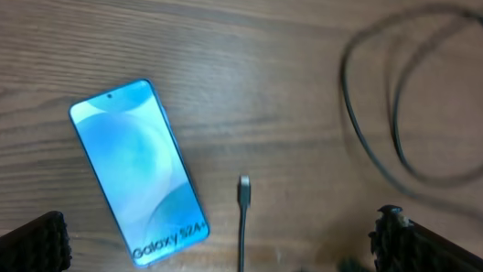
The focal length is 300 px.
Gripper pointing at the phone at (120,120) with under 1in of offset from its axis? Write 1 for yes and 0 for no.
0
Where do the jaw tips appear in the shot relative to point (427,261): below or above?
above
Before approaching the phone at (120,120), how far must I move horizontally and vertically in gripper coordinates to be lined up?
left 3.2in and down 1.5in
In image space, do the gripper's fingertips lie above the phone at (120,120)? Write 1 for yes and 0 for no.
0
